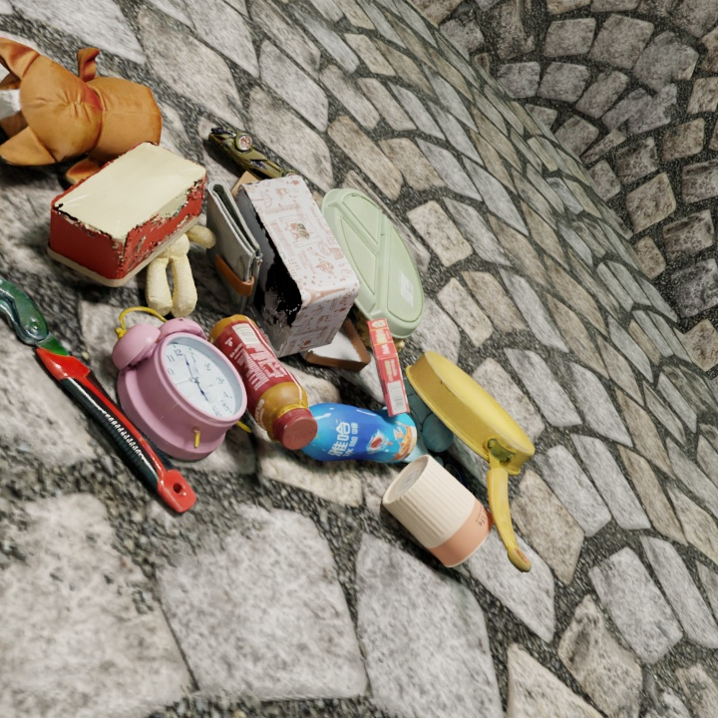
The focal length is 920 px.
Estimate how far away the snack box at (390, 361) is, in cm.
109.6
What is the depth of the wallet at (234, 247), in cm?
102.7
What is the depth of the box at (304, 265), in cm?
111.7
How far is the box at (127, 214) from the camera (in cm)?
91.0
